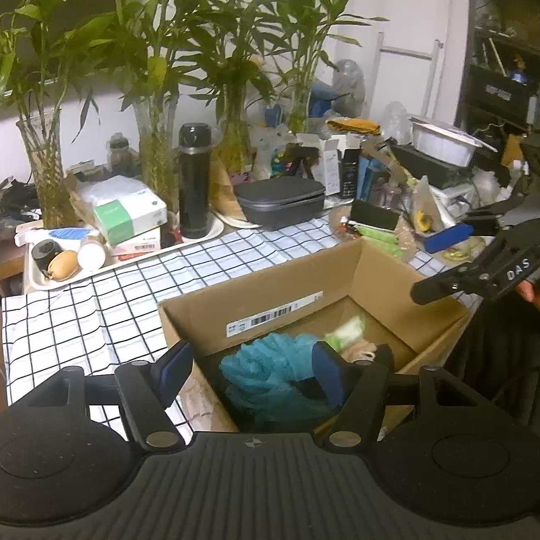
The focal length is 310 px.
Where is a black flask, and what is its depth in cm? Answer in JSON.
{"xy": [194, 136], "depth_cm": 52.4}
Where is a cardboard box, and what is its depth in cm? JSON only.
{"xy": [314, 293], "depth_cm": 35.5}
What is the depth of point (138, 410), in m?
0.071
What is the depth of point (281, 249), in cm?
63.7
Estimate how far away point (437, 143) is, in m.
0.718
